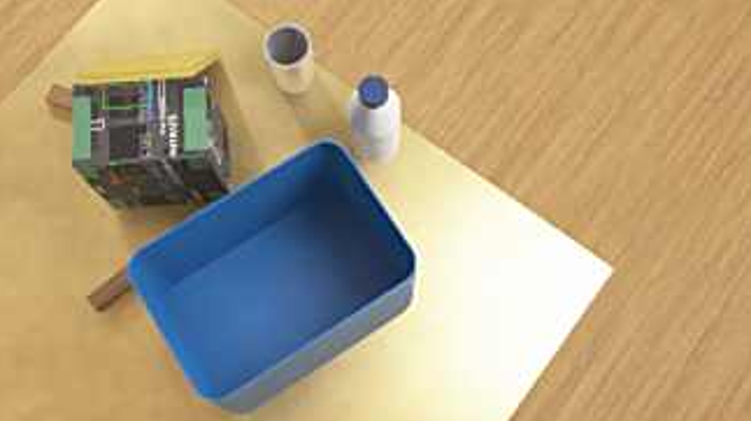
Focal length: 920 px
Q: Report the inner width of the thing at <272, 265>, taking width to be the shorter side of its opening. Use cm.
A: 15.5
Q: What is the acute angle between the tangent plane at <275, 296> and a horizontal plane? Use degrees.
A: 0
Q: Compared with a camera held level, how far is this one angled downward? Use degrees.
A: 73
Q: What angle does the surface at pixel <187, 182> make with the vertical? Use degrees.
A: 0
